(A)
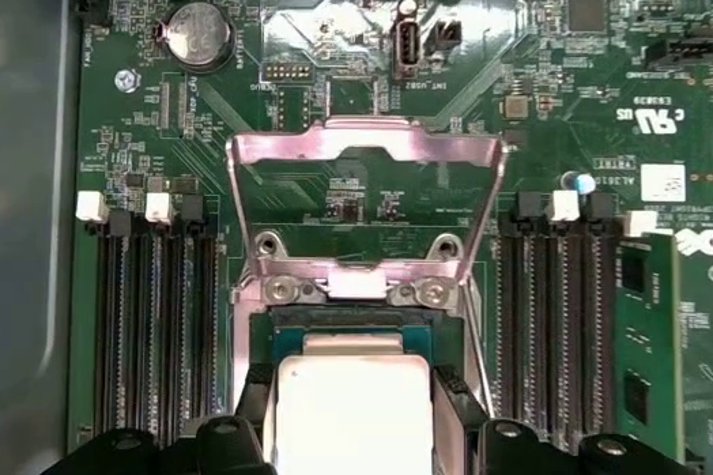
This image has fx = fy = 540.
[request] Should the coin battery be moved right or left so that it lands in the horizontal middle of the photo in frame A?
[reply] right
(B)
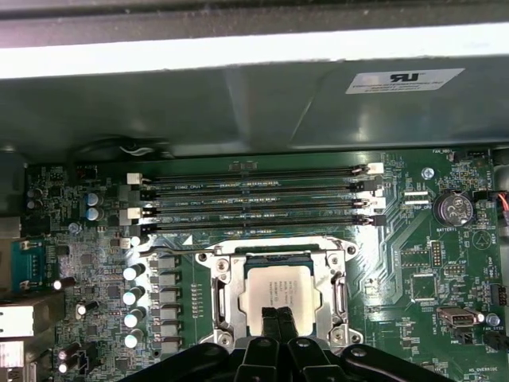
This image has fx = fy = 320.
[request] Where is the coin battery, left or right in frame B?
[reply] right
